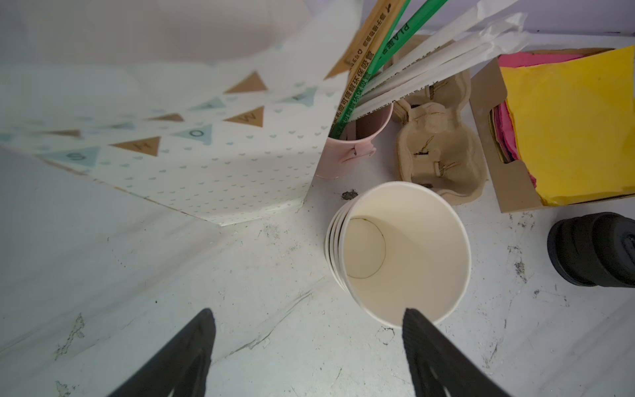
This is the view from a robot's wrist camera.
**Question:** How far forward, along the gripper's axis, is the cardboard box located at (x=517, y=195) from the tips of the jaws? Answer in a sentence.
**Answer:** The forward offset of the cardboard box from the gripper's fingertips along the tool axis is 0.207 meters.

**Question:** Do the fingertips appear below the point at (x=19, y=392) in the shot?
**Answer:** No.

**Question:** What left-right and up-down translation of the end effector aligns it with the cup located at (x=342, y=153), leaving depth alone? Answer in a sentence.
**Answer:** Aiming the tool tip at the cup located at (x=342, y=153) without moving forward requires 0.036 meters right and 0.020 meters up.

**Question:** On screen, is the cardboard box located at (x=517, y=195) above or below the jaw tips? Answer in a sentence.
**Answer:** In the picture, the cardboard box located at (x=517, y=195) is above the jaw tips.

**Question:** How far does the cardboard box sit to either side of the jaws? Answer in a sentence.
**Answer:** Compared with the fingertips, the cardboard box sits off to the side by 0.284 meters right.

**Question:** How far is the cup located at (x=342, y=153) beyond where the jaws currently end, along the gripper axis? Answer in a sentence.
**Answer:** The fingertips would draw even with the cup located at (x=342, y=153) after a forward move of 0.164 meters.

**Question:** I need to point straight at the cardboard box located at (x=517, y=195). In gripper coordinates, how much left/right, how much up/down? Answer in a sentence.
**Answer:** The in-plane displacement from the gripper axis to the cardboard box located at (x=517, y=195) amounts to 0.284 meters right and 0.048 meters down.

